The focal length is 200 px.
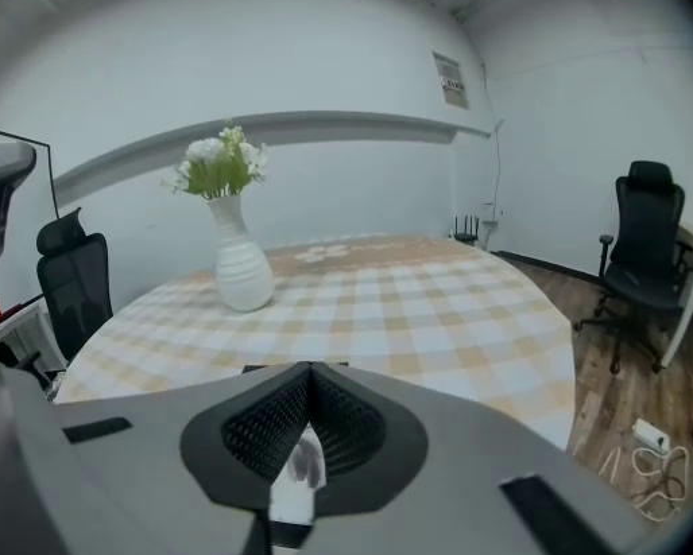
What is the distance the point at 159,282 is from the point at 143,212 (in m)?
0.482

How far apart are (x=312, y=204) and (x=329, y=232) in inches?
9.67

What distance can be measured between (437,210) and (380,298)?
1.909m

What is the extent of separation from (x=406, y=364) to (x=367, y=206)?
4.911 feet

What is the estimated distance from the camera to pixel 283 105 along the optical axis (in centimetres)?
93.0

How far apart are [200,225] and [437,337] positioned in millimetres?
1378

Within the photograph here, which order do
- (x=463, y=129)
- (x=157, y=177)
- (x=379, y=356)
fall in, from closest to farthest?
(x=379, y=356), (x=157, y=177), (x=463, y=129)

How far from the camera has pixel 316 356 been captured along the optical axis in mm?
224

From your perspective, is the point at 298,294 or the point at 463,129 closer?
the point at 298,294

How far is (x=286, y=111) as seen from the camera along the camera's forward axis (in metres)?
0.949

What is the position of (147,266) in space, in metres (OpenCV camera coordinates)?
(-1.294, -0.058, 0.958)

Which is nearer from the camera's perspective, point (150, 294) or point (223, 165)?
point (223, 165)

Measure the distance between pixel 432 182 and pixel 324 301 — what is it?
190.7 cm

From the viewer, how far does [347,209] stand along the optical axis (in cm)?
147.9

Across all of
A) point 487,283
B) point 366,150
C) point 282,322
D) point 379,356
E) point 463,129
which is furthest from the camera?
point 463,129

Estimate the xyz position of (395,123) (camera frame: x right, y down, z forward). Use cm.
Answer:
(45.0, -127.0, 143.9)

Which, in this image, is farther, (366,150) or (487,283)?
(366,150)

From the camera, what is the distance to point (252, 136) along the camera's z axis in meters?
1.034

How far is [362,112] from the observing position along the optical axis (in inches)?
45.85

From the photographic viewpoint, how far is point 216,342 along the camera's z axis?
251mm

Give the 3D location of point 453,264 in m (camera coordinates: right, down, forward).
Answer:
(0.232, -0.025, 0.422)

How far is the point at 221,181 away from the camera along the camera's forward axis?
0.823ft

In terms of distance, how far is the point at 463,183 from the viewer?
6.342 ft
